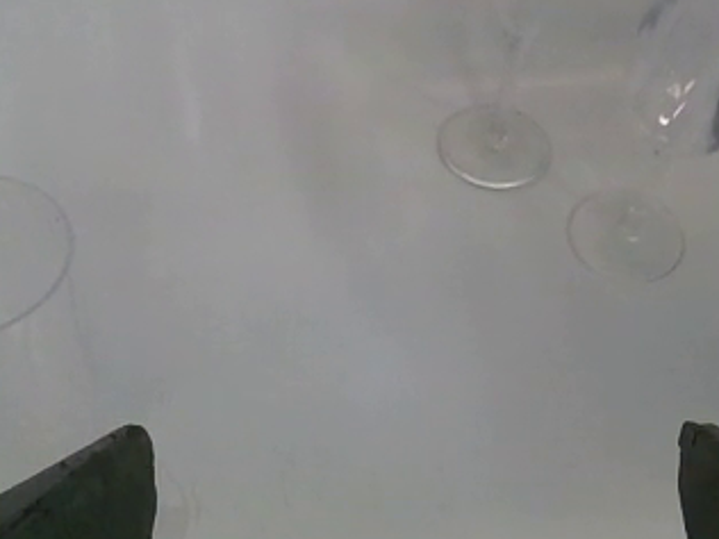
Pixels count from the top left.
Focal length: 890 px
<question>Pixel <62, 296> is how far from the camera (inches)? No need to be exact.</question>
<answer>Close to 10 in.</answer>
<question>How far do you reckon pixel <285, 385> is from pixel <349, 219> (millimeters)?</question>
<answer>It comes to 112 mm.</answer>
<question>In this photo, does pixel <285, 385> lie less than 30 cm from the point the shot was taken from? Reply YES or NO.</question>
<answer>NO</answer>
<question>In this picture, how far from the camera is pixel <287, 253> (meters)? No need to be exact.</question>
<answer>It's roughly 0.50 m from the lens.</answer>
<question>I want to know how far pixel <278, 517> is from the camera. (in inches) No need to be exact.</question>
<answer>I'd estimate 16 in.</answer>
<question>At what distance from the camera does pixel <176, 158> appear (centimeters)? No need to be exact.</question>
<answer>54 cm, roughly.</answer>
